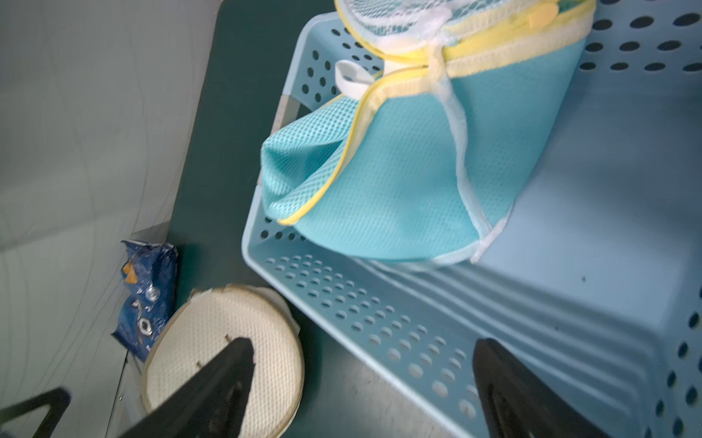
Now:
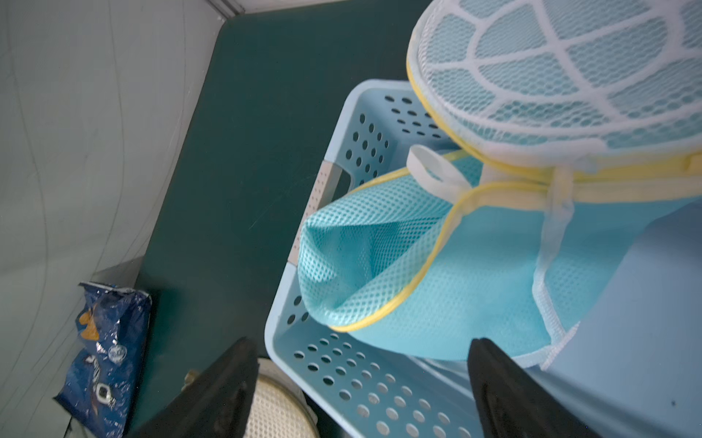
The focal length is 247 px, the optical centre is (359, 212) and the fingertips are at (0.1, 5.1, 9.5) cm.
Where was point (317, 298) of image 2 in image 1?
[271, 201]
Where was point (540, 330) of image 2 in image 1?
[470, 227]
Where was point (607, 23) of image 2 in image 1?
out of view
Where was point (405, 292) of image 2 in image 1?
[332, 178]
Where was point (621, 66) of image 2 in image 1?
out of view
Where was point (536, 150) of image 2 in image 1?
[410, 33]
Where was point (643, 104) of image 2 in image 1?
out of view
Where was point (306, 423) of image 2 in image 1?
[285, 326]
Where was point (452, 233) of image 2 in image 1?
[366, 129]
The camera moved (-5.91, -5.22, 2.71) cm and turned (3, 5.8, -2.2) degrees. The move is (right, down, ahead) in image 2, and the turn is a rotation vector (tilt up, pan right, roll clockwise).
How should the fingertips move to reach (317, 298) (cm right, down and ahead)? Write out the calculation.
Match in image 1: (271, 201)
Lens distortion: small
Corrected for the turn = (271, 201) rotated by (-3, -5.8, 2.2) degrees = (242, 210)
Parallax in y = 210 - 298 = -88 px
Pixels from centre = 210 - 212 = -2 px
Depth = (focal length · move down - pixels from centre · move ahead) / parallax = (247 · (-5.22) - (-2) · 2.71) / (-88) = (-1289.34 - (-5.42)) / (-88) = -1283.92 / (-88) = 14.6 cm
Right of the camera ≈ -2.5 cm
Down from the camera ≈ 4.7 cm
Offset = (right, down, depth) - fingertips = (-2.5, 4.7, 14.6) - (0.1, 5.1, 9.5) = (-2.6, -0.4, 5.1) cm
Would the fingertips close on that exact spot? no
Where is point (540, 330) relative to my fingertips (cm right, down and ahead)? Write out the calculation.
Match in image 1: (470, 227)
Lens distortion: small
Corrected for the turn = (470, 227) rotated by (-3, -5.8, 2.2) degrees = (441, 243)
Parallax in x = 441 - 540 = -99 px
Pixels from centre = 441 - 359 = 82 px
Depth = (focal length · move right - pixels from centre · move ahead) / parallax = (247 · (-5.91) - 82 · 2.71) / (-99) = (-1459.77 - 222.22) / (-99) = -1681.99 / (-99) = 17.0 cm
Right of the camera ≈ 12.4 cm
Down from the camera ≈ 7.6 cm
Offset = (right, down, depth) - fingertips = (12.4, 7.6, 17.0) - (0.1, 5.1, 9.5) = (12.3, 2.5, 7.5) cm
Would the fingertips close on that exact spot? no
